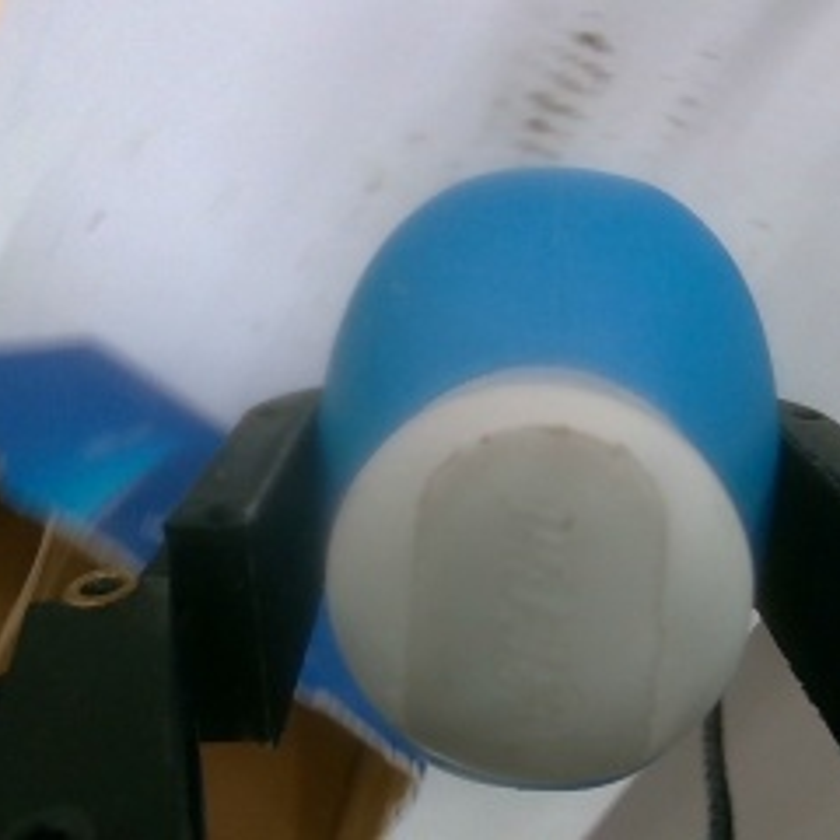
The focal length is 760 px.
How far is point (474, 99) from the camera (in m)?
0.368
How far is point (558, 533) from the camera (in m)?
0.066
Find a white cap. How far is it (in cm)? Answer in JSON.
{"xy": [540, 551], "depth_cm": 6.6}
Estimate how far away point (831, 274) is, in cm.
36.8
